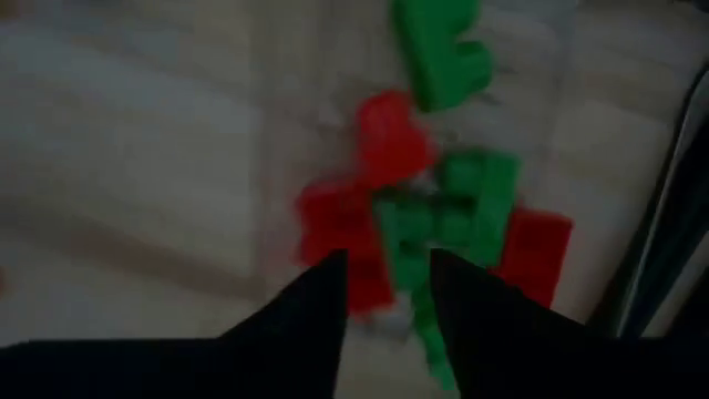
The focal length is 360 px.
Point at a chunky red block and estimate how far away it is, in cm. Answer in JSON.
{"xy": [397, 153], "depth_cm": 16.3}
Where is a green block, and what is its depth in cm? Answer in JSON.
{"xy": [449, 65], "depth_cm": 17.9}
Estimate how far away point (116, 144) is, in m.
0.23
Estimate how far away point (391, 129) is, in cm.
16.4
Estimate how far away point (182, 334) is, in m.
0.27
